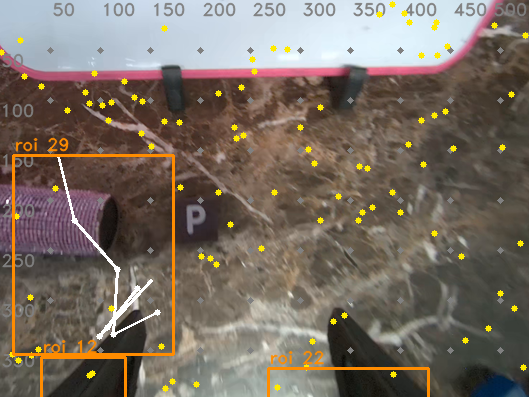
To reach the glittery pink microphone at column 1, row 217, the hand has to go left.
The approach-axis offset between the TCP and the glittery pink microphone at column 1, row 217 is 5 centimeters.
